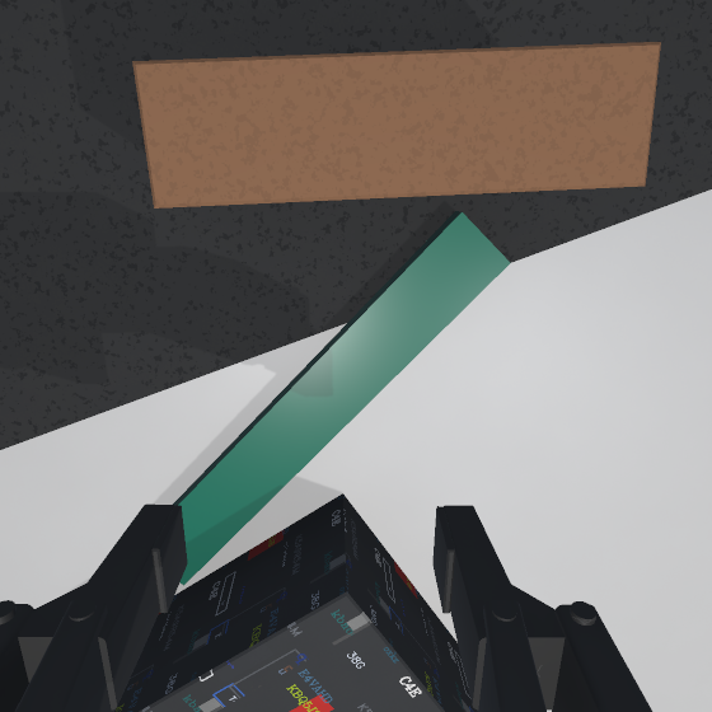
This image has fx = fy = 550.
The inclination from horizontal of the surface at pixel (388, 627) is 90°.
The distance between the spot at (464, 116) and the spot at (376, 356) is 10.1 centimeters.
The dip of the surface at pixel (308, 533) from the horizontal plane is 90°.
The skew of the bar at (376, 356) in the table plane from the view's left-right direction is 46°.
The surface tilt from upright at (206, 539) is 90°.
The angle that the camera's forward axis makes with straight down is 17°.
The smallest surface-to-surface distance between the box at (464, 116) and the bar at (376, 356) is 0.7 centimeters.
